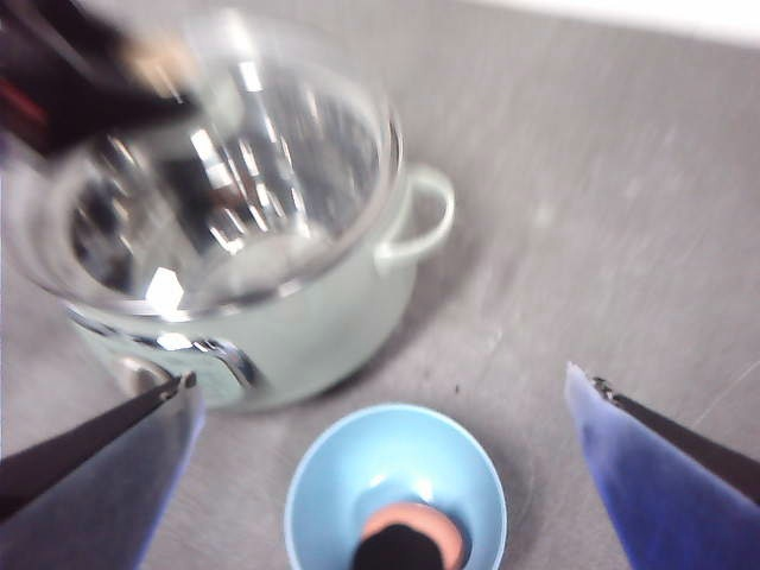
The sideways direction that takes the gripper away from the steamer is right.
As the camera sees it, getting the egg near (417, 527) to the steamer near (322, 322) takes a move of 5.5 centimeters left, 11.5 centimeters up and 1.2 centimeters forward.
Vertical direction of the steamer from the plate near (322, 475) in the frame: up
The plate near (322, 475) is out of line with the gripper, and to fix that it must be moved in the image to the right.
